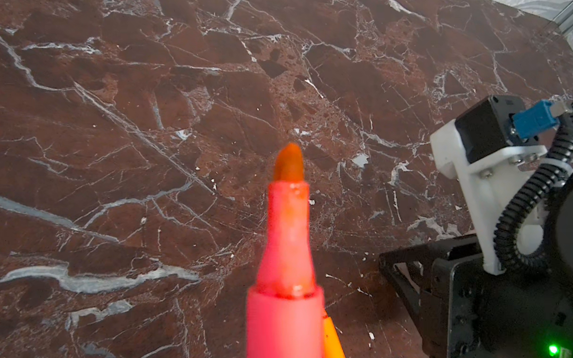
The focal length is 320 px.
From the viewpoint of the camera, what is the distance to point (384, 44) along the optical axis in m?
0.441

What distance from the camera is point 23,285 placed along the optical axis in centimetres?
18.8

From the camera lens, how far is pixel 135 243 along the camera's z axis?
0.220 m

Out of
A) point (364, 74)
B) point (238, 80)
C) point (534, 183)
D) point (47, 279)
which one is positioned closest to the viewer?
point (534, 183)

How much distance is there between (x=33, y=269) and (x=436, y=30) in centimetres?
56.2

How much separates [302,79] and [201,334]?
10.21 inches

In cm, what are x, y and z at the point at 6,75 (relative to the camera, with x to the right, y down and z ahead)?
(-21.4, -7.3, 25.0)

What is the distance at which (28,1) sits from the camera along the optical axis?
289 millimetres

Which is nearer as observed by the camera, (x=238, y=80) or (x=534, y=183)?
(x=534, y=183)

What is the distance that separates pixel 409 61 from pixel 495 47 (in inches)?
8.57

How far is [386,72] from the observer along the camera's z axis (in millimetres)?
414

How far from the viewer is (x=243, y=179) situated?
272 millimetres

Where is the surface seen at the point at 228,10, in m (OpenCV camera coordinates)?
(-0.064, -0.172, 0.369)

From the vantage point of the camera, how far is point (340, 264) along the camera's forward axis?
263 millimetres

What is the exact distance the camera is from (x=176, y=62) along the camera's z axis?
0.310 meters

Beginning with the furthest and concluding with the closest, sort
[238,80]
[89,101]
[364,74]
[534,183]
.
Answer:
1. [364,74]
2. [238,80]
3. [89,101]
4. [534,183]

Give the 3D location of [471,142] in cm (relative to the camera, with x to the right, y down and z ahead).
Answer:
(10.7, -1.9, 18.7)

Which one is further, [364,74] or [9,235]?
[364,74]

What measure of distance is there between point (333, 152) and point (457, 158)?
5.56 inches

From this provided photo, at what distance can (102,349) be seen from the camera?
7.27 inches

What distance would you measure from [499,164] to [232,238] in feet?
0.593

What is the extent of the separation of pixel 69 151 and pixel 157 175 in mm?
63

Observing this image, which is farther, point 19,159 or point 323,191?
point 323,191
